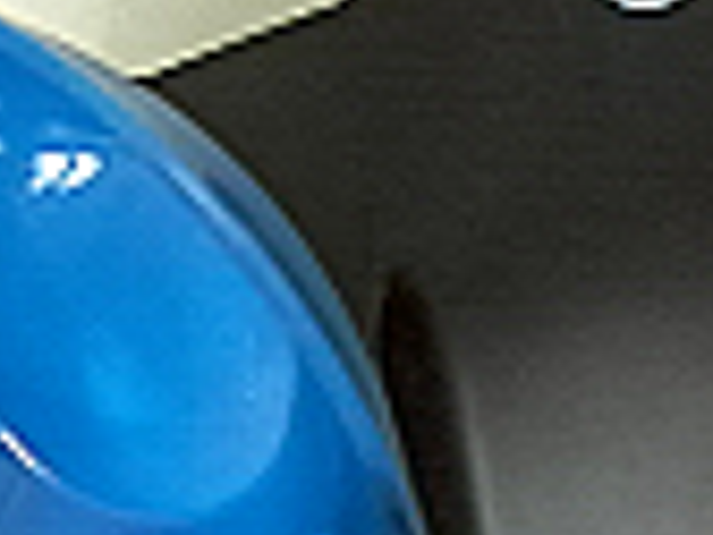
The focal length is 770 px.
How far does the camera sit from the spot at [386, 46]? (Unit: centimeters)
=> about 46.1cm
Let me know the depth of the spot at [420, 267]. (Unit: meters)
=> about 0.442m
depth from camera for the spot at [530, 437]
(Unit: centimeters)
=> about 42.0cm
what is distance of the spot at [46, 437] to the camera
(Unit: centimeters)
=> about 18.2cm
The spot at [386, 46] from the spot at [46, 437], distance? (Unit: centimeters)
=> about 34.2cm
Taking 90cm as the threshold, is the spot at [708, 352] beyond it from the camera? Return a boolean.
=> false
